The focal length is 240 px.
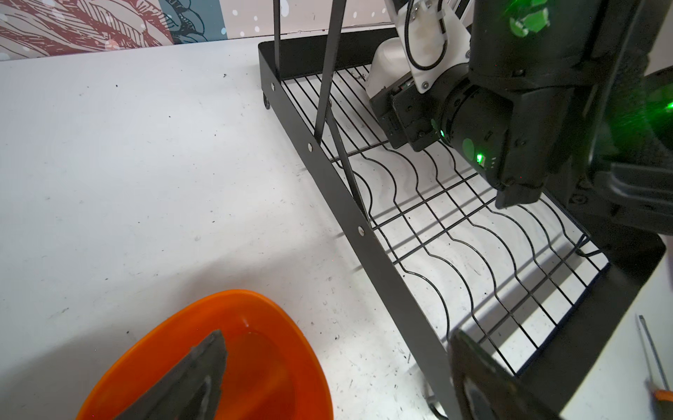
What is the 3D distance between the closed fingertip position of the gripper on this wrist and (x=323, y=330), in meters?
0.13

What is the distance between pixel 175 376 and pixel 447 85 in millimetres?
233

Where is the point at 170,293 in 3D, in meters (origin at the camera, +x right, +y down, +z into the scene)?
(-0.143, 0.072, 0.205)

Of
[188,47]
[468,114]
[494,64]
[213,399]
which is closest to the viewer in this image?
[213,399]

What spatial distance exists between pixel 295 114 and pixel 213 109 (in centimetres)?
13.5

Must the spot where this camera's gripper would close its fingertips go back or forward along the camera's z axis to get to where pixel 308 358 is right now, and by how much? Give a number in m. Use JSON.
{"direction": "forward", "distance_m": 0.047}

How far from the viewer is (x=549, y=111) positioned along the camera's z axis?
0.415 ft

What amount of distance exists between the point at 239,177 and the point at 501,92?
248 millimetres

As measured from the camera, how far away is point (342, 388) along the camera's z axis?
0.632ft

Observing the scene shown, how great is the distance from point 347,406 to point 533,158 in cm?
21.2

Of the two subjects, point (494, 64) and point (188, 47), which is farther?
point (188, 47)

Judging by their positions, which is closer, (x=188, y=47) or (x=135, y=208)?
(x=135, y=208)

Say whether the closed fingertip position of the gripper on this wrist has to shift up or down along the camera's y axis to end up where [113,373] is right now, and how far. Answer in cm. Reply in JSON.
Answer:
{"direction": "down", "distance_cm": 2.8}

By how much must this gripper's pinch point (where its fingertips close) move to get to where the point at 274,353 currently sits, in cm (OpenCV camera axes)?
(-5.0, 6.4, 10.1)

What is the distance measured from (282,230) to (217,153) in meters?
0.12

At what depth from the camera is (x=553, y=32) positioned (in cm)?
10.7

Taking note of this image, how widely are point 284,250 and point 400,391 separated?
15.4cm

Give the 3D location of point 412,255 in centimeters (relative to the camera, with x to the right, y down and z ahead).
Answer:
(8.3, 5.1, 25.4)

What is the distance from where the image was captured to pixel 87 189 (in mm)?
236

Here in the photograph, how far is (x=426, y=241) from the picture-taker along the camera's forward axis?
0.824ft

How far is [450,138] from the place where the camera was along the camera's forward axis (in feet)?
0.63

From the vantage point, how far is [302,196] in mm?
272

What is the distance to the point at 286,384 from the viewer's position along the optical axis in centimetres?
18.7

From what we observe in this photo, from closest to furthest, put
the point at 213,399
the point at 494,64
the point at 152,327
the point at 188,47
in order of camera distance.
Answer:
the point at 213,399 → the point at 494,64 → the point at 152,327 → the point at 188,47

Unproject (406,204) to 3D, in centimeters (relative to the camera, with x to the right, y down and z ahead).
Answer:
(8.5, 0.0, 28.3)

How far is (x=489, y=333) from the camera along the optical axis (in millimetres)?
226
